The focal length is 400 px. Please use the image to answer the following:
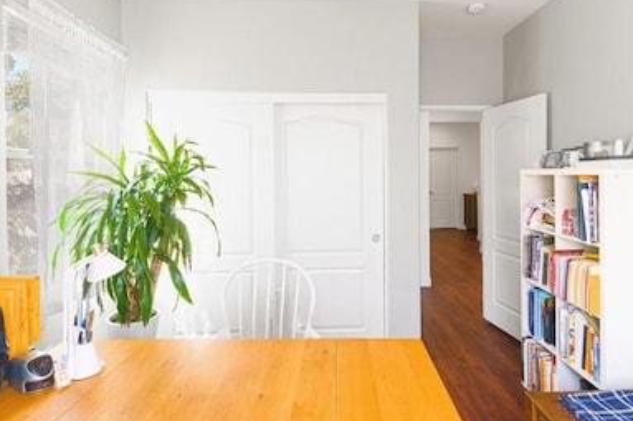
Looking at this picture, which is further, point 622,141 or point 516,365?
point 516,365

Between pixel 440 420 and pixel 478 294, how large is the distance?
385 cm

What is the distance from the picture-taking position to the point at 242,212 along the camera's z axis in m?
2.99

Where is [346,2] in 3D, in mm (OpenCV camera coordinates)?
(225, -1536, 2728)

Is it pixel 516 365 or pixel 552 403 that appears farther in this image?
pixel 516 365

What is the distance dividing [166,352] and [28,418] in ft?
1.41

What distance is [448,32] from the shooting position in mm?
3366

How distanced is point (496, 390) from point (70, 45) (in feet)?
10.6

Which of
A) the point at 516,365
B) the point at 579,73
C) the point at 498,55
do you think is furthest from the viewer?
the point at 498,55

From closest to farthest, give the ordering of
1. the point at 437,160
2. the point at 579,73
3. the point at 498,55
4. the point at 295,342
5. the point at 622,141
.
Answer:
the point at 295,342
the point at 622,141
the point at 579,73
the point at 498,55
the point at 437,160

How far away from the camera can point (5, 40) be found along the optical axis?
1.67 metres

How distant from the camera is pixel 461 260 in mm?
6187

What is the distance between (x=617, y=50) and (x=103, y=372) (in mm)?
2915

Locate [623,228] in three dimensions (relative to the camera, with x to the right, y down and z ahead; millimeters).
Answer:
(1409, 72, 1792)

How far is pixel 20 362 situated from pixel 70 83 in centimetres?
146

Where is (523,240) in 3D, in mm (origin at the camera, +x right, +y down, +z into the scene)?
(1350, 175, 2583)

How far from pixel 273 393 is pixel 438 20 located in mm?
3026

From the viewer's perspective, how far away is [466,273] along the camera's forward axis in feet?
18.0

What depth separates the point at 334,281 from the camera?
310 cm

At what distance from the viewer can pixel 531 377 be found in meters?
2.61

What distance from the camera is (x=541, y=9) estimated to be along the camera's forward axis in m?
2.84

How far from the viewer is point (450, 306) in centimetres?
426
